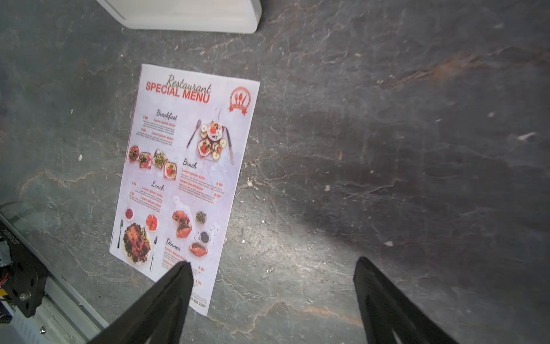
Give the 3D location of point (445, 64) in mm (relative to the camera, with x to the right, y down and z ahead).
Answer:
(115, -63, 126)

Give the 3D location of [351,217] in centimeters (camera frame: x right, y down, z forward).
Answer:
(6.0, 3.4, 14.3)

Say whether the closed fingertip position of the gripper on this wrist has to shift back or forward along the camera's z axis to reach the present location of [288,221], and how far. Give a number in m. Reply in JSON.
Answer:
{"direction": "forward", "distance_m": 0.063}

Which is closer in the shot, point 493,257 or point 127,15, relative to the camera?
point 493,257

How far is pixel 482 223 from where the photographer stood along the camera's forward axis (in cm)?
11.9

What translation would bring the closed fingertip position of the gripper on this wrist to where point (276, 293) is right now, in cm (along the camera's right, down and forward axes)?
(0.4, 4.7, 6.5)

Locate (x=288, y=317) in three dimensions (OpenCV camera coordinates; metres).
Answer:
(0.015, 0.114, 0.157)

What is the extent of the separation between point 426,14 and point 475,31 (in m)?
0.031

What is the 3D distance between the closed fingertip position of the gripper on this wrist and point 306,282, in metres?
0.072

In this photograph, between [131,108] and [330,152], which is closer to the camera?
[330,152]

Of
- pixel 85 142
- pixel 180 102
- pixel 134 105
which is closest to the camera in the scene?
pixel 180 102

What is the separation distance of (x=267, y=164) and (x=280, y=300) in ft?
0.348

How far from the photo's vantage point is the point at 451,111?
0.124m

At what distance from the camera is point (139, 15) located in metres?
0.201

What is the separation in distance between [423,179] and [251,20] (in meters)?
0.176

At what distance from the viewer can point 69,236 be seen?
253 mm

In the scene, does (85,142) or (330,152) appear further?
(85,142)

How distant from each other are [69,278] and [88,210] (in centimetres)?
9.1

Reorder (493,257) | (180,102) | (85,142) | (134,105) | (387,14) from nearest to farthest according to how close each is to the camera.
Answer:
(493,257) < (387,14) < (180,102) < (134,105) < (85,142)

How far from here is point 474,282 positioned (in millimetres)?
119

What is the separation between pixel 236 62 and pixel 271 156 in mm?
87

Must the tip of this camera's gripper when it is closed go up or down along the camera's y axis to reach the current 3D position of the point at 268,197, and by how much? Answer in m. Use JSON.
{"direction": "up", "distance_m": 0.027}

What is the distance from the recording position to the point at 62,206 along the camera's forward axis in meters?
0.259

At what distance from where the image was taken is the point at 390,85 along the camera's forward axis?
136mm

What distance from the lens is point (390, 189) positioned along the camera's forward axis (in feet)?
0.442

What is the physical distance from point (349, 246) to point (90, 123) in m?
0.322

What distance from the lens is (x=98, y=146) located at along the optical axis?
0.236 m
